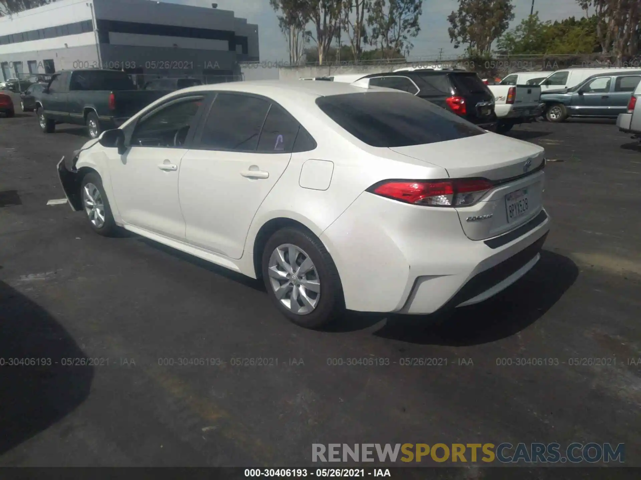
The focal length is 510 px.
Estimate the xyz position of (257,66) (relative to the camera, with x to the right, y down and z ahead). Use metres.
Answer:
(-6.53, -18.03, 52.72)

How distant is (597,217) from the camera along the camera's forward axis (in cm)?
620

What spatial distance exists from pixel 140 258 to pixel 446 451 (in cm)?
355

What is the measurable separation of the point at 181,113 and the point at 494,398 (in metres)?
3.56

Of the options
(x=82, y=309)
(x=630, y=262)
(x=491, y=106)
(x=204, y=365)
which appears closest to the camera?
(x=204, y=365)

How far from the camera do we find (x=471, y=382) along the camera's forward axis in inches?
117

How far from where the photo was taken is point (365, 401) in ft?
9.32

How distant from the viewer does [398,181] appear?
9.54ft

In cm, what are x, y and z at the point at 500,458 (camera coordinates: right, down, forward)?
(86, 105, 243)

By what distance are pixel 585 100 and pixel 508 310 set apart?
15.2 m

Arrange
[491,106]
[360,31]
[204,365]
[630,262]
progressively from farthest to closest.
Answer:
[360,31] > [491,106] > [630,262] > [204,365]

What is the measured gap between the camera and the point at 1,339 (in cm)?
350

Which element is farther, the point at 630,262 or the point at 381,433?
the point at 630,262

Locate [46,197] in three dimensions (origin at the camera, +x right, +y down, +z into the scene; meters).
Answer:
(-4.06, -0.63, 7.53)

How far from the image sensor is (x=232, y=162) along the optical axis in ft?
12.3

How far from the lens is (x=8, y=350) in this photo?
132 inches

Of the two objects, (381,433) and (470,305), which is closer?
(381,433)

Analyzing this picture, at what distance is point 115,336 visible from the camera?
3537 millimetres

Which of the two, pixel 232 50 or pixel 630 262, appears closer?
pixel 630 262

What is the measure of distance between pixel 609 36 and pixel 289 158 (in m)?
34.7

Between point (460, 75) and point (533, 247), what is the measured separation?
28.2ft

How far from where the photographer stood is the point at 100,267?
4.77m

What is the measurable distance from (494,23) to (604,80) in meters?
24.6
